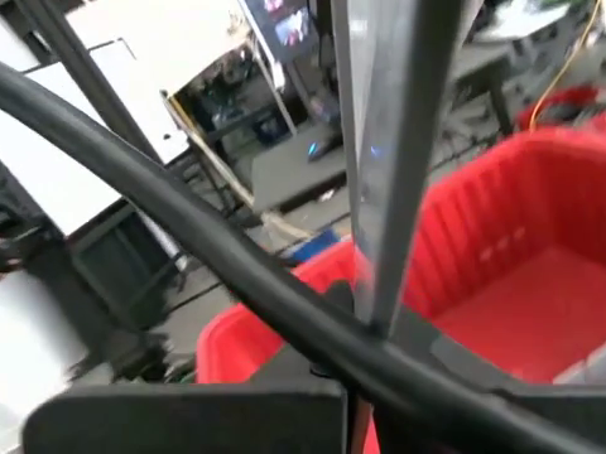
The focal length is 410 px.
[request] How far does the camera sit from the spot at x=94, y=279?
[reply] 96.9in
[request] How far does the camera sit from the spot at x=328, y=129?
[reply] 53.7in
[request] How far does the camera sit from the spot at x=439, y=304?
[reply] 25.1in
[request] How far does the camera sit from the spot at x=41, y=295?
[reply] 107.3in
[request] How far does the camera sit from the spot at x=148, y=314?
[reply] 111.4in
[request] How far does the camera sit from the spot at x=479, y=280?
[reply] 25.2in
